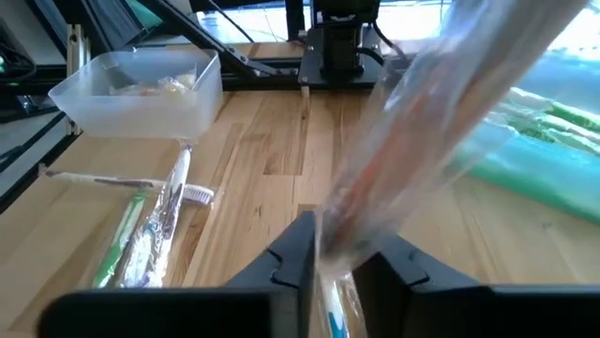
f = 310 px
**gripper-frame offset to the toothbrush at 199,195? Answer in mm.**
Move the gripper 121 millimetres to the left, 80 millimetres down and 185 millimetres forward.

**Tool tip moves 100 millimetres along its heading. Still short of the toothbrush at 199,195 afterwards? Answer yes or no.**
yes

